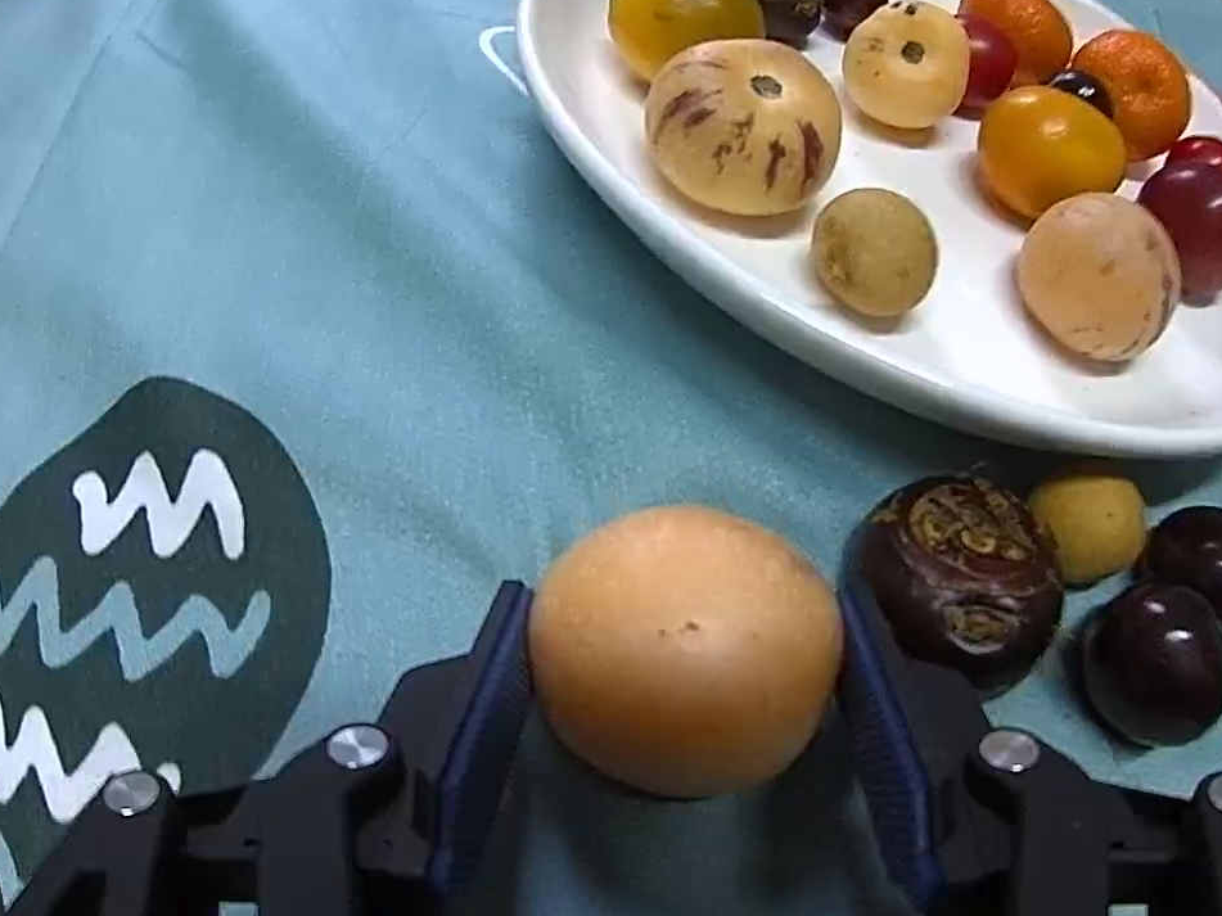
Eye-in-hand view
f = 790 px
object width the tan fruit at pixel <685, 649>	44 mm
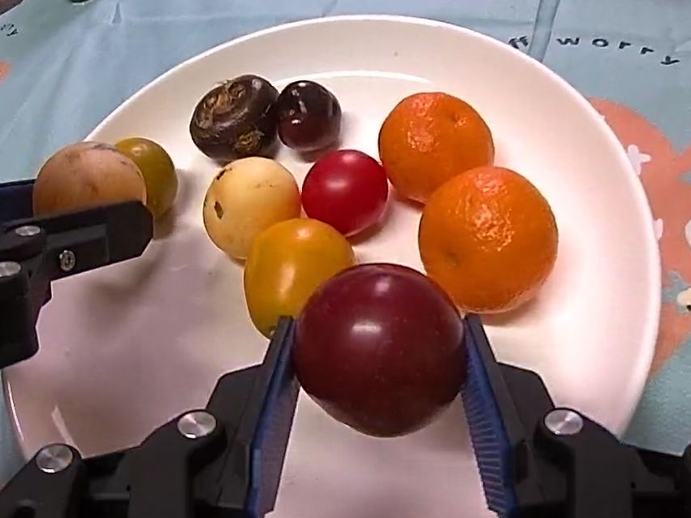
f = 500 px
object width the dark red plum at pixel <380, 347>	38 mm
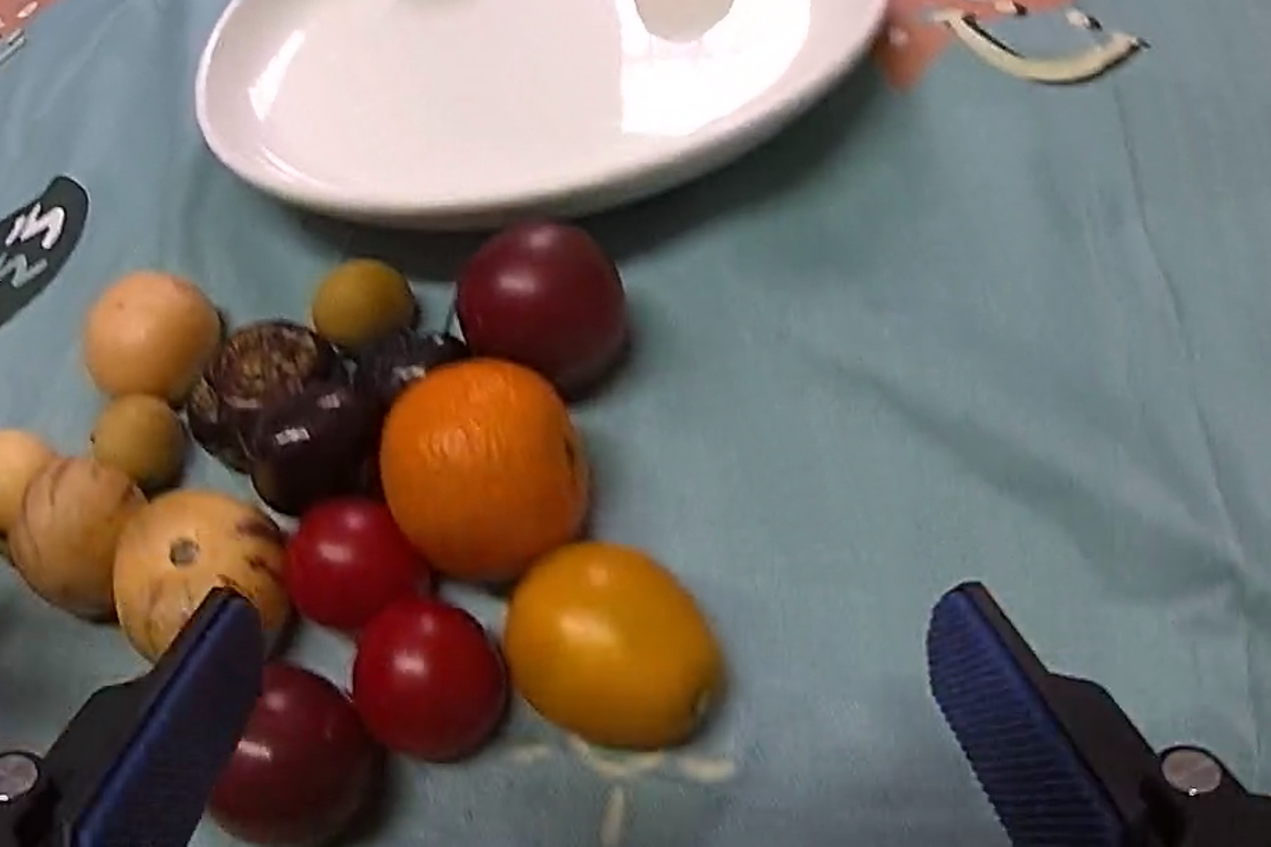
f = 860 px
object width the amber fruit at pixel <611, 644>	43 mm
